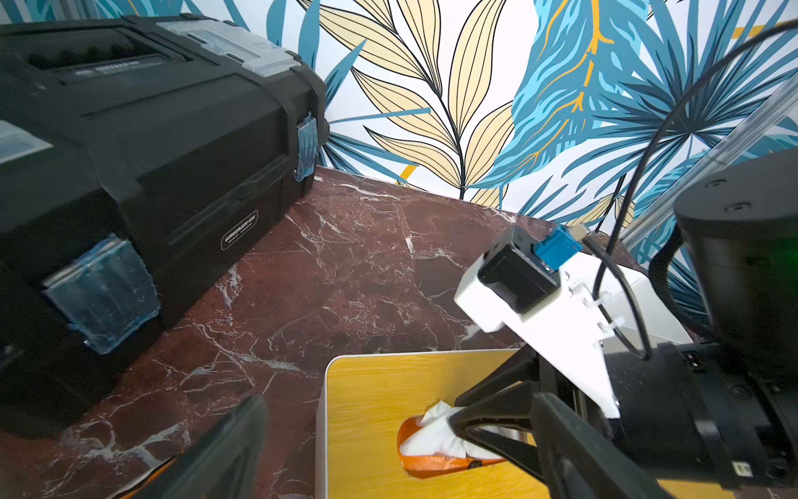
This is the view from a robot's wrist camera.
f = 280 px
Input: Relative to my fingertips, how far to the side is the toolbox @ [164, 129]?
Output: 171 millimetres left
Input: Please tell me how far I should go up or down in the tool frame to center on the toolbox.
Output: 69 millimetres up
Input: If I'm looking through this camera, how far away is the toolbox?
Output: 204 millimetres
